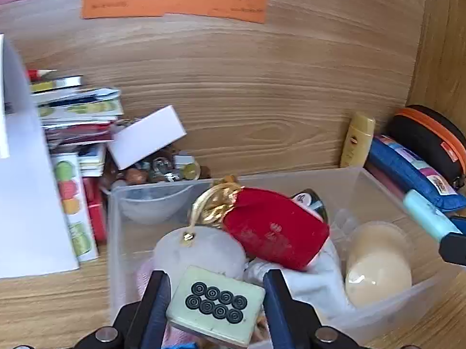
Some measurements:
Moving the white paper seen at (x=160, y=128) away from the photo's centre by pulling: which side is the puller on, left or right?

left

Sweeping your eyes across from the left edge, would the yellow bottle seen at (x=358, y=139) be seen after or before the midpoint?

after

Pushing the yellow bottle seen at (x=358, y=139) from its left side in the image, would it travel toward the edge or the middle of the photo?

the edge

